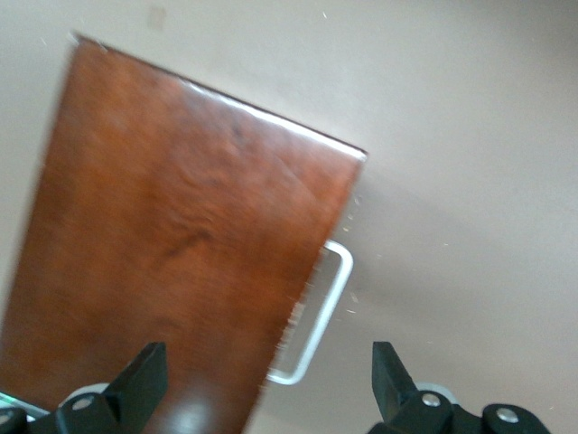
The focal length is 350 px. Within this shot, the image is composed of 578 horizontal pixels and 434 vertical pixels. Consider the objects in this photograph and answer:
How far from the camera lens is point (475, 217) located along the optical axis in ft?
1.60

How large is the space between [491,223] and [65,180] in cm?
51.4

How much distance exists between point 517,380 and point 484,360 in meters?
0.06

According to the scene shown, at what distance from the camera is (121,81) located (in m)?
0.29

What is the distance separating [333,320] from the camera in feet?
1.73

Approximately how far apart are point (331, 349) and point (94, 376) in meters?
0.33

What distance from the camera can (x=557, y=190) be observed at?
0.47 m

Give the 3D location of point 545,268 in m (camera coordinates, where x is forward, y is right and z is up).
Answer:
(0.492, 0.360, -0.067)

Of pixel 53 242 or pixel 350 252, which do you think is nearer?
pixel 53 242

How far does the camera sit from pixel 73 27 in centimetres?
48.6

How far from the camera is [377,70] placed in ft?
1.53

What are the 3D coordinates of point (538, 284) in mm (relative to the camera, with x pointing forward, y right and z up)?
(496, 353, -91)

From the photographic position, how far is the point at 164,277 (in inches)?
12.22

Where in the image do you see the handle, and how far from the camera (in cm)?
(326, 314), 52.1 cm

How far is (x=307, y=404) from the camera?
55.3cm

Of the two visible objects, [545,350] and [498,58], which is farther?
[545,350]

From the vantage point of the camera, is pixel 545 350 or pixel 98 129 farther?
pixel 545 350

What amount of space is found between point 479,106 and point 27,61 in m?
0.64
